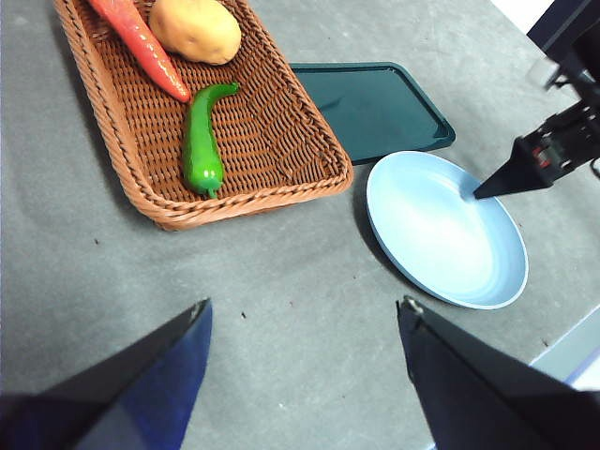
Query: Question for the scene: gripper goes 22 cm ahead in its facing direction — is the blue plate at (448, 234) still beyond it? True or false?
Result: true
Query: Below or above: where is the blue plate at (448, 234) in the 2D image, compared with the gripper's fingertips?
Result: In the 2D image, the blue plate at (448, 234) is above the gripper's fingertips.
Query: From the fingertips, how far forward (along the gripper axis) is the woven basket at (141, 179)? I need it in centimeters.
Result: That'd be 17.1 cm.
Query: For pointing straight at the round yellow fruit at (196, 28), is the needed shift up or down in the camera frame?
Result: Up, as the camera sees it.
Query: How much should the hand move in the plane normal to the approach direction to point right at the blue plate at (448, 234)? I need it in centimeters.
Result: To line the gripper up with the blue plate at (448, 234) in its own frame, it should move 15.8 cm right and 10.5 cm down.
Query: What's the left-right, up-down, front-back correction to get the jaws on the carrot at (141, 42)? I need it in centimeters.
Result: Head 15.1 cm left, 9.1 cm up and 30.9 cm forward.
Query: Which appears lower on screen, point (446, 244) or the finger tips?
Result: The finger tips are lower in the photo.
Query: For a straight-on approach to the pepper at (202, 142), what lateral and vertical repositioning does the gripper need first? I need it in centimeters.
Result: Approximately 9.0 cm left and 1.1 cm up.
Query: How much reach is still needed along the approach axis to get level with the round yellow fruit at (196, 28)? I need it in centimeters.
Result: Still 34.6 cm.
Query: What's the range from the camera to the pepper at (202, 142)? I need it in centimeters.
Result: Somewhere near 36.5 cm.
